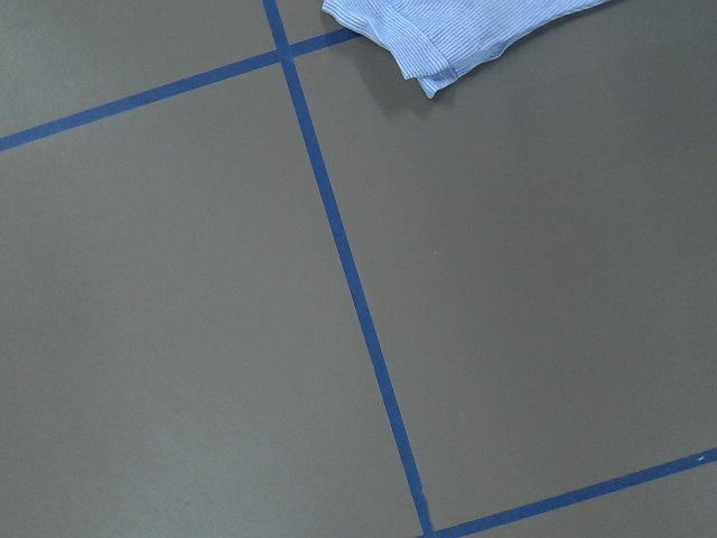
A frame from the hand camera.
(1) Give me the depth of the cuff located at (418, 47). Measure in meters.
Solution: 0.392 m
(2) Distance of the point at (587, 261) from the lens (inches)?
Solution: 16.1 in
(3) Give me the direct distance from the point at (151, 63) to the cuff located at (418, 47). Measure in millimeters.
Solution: 208 mm
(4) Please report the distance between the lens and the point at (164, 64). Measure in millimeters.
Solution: 409 mm
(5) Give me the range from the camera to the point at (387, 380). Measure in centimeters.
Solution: 41.3 cm
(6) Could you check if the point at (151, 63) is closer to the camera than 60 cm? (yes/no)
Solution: yes
